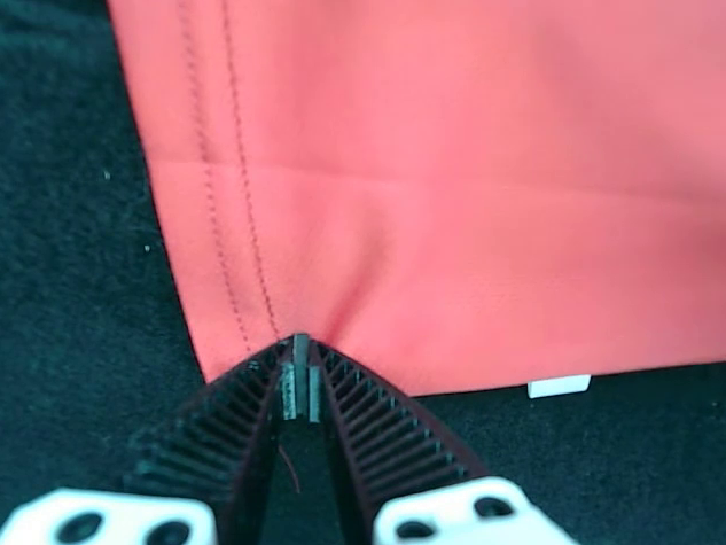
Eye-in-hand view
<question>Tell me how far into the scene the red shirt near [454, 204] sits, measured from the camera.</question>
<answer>The red shirt near [454, 204] sits about 13.2 cm away.</answer>
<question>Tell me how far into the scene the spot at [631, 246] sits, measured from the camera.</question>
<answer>The spot at [631, 246] sits about 14.6 cm away.</answer>
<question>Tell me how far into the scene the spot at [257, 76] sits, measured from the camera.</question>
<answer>The spot at [257, 76] sits about 10.9 cm away.</answer>
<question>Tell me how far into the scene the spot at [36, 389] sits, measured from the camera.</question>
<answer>The spot at [36, 389] sits about 12.7 cm away.</answer>
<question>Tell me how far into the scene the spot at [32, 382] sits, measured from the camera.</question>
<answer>The spot at [32, 382] sits about 12.7 cm away.</answer>
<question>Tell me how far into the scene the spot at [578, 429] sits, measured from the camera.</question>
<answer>The spot at [578, 429] sits about 16.8 cm away.</answer>
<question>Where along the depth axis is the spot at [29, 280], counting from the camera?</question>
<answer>Close to 12.0 cm.</answer>
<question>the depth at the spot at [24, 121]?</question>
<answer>Maybe 10.9 cm.</answer>
